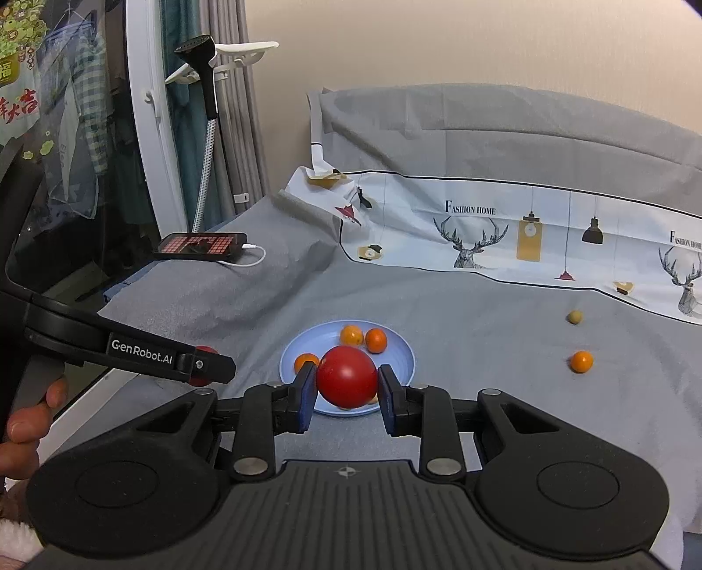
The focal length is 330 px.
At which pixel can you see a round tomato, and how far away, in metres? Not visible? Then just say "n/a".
(x=347, y=382), 0.126 metres
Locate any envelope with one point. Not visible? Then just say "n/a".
n/a
